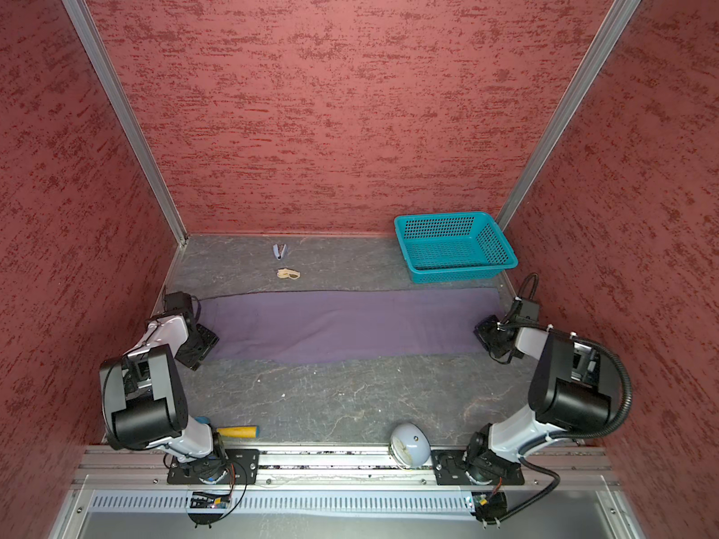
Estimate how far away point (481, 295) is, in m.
1.07
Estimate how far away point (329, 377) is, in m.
0.89
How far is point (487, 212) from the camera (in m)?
1.18
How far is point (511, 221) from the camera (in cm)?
117.9
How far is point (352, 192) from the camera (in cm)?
111.2
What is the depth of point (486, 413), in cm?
84.4
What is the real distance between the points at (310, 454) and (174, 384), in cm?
46.2
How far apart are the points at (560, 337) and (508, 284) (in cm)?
72.7
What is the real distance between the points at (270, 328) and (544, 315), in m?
0.84
